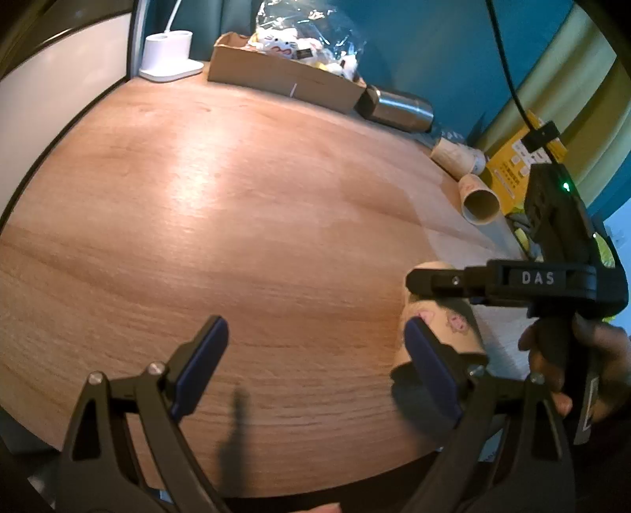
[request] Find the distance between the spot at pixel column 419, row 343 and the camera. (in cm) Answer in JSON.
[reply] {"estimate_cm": 9.6}
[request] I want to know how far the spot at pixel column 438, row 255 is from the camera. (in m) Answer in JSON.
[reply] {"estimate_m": 0.262}
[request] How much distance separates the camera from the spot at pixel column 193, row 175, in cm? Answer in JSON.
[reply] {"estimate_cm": 18.7}
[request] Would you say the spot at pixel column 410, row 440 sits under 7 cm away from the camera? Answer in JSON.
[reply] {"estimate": false}
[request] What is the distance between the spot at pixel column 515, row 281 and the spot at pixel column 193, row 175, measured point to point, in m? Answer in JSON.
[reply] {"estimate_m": 0.250}
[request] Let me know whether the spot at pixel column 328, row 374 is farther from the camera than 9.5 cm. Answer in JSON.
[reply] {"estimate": true}
